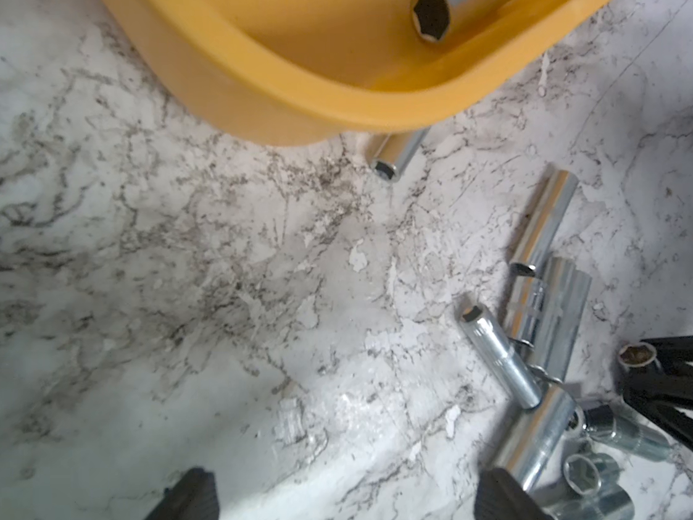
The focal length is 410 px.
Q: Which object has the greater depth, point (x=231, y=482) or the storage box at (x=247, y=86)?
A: point (x=231, y=482)
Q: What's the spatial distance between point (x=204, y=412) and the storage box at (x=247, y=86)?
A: 9.0 cm
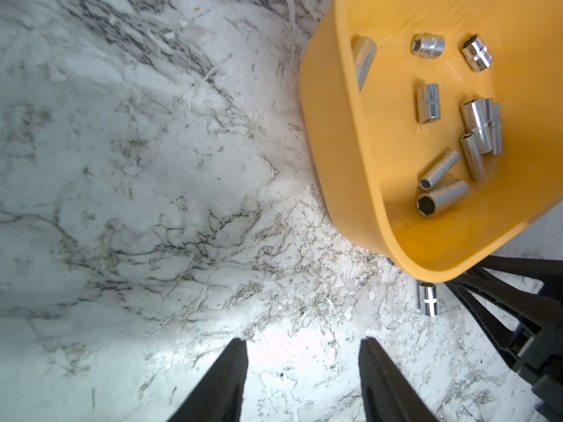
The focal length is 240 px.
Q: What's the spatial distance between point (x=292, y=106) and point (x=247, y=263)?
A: 9.7 cm
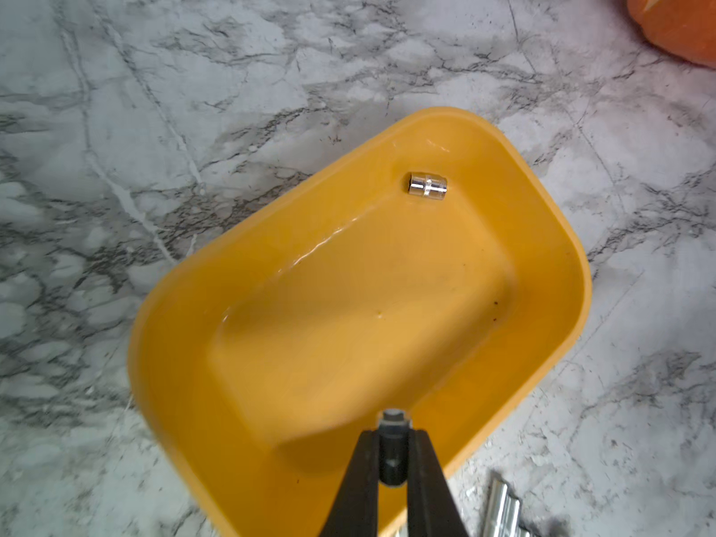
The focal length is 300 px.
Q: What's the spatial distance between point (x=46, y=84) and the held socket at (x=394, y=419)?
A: 30.2 cm
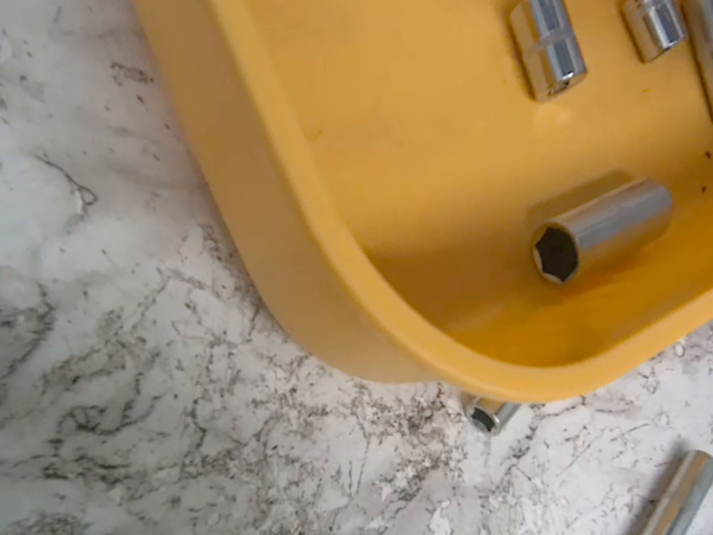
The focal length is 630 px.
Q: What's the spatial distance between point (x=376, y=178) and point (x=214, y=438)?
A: 7.9 cm
